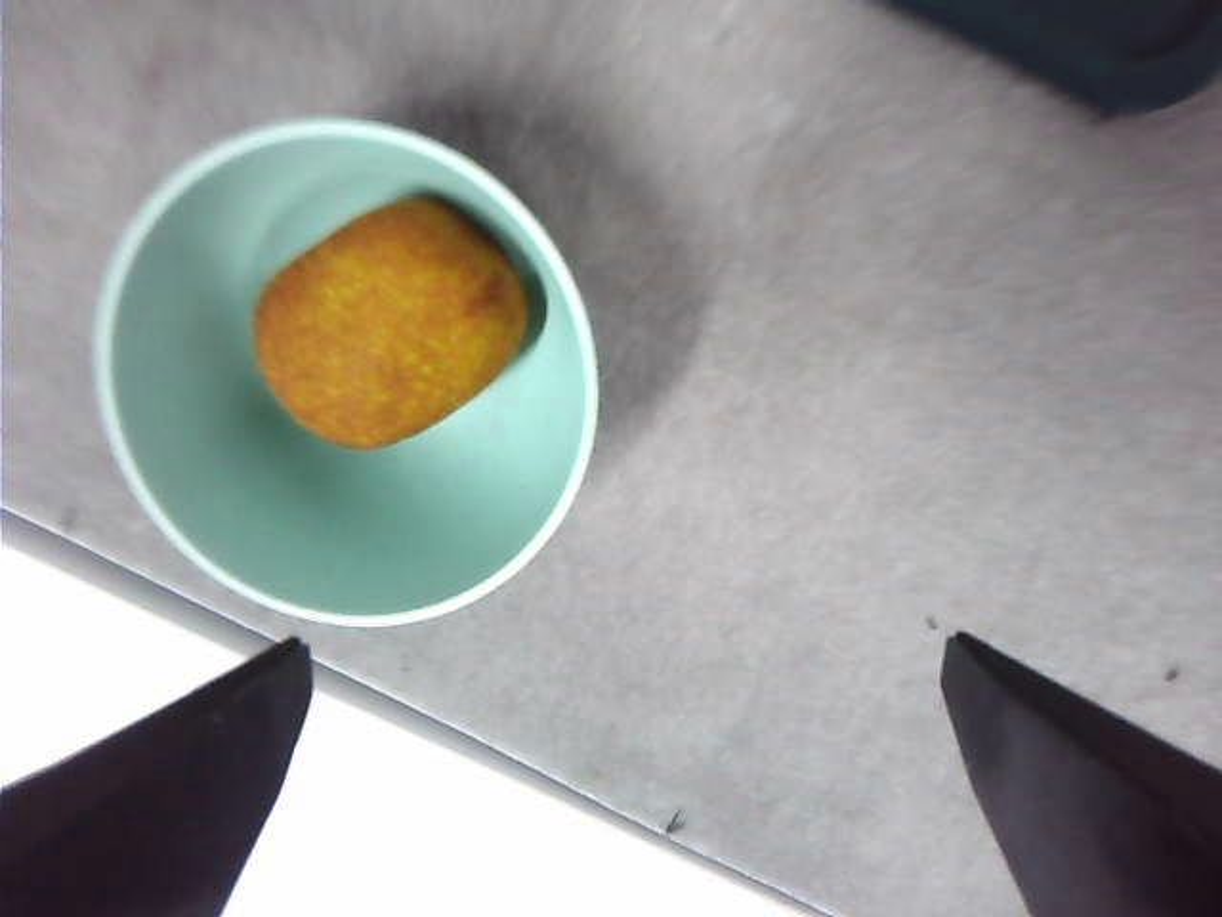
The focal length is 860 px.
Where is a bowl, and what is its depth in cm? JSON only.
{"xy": [329, 533], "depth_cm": 24.1}
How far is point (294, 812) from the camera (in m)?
0.299
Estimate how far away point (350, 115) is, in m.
0.247
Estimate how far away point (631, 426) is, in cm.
26.0
